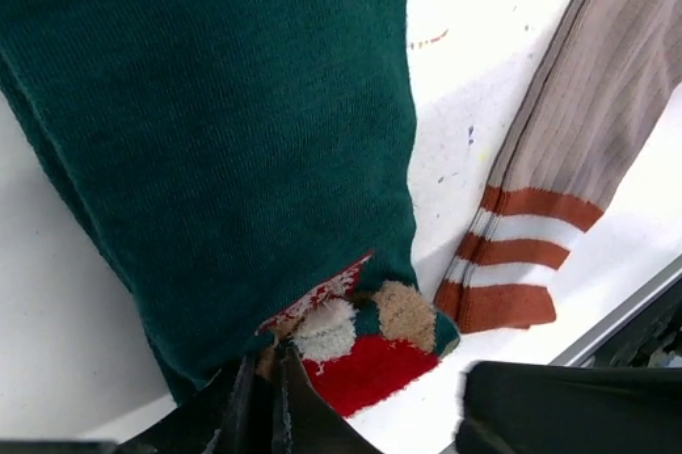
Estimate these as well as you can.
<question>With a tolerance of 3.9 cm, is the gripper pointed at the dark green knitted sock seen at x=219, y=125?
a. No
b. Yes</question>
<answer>a</answer>
